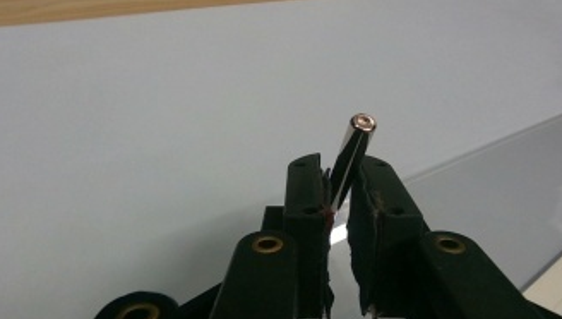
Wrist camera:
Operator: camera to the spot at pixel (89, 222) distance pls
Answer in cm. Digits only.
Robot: 13.7
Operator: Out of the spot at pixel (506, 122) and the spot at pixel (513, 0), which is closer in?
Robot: spot at pixel (506, 122)
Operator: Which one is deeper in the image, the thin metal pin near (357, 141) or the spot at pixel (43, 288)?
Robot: spot at pixel (43, 288)
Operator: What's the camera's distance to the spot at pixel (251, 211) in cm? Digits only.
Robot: 15.0
